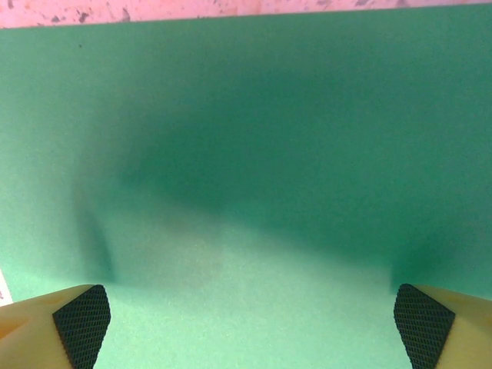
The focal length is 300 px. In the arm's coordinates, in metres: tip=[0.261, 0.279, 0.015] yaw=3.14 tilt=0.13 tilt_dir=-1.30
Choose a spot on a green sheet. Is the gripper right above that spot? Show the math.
Green sheet: pixel (264, 172)
Going straight down, the gripper lands at: (252, 283)
Error right in the image ≈ 0.004 m
Error up in the image ≈ 0.039 m
Image right, in the arm's axes = (cos(yaw), sin(yaw)) = (cos(3.14), sin(3.14)) = (-1.000, 0.002)
Image up, in the arm's axes = (-sin(yaw), cos(yaw)) = (-0.002, -1.000)
Move = error right × image right + error up × image up = 0.004 × (-1.000, 0.002) + 0.039 × (-0.002, -1.000) = (-0.004, -0.039) m
Target = tip + move = (0.261, 0.279) + (-0.004, -0.039) = (0.257, 0.240) m
Distance to move = √((-0.004)² + (-0.039)²) = 0.039 m
Lined up (within 0.02 m)? 0.039 ≥ 0.02, so no
